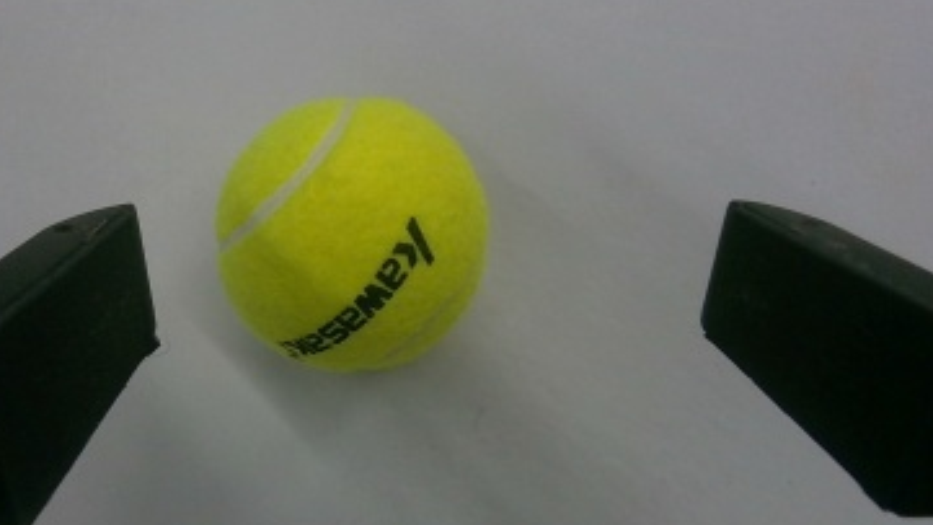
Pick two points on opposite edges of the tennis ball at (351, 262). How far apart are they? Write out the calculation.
Real size: about 5.8 cm
Edges: (351, 102), (351, 368)
Apparent size = 368 - 102 = 266 px
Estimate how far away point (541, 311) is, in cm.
16.8
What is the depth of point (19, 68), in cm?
19.6
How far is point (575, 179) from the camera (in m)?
0.184
